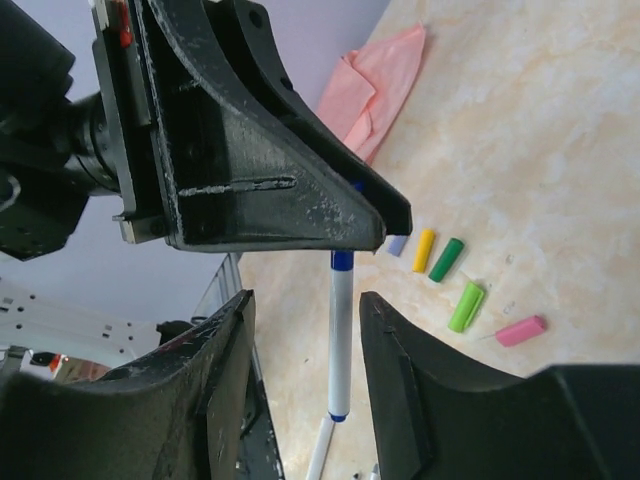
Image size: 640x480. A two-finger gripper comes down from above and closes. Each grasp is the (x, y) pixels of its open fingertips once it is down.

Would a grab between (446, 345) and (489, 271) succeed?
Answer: Yes

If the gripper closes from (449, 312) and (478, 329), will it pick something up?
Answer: Yes

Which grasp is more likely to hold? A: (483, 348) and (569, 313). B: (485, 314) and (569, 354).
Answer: A

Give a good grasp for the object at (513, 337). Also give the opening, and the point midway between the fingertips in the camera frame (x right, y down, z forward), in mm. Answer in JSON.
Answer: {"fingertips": [[483, 355], [566, 305]], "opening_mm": 68, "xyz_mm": [142, 62, 273]}

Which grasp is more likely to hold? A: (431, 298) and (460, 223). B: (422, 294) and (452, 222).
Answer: A

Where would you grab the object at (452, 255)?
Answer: [[437, 254], [460, 270]]

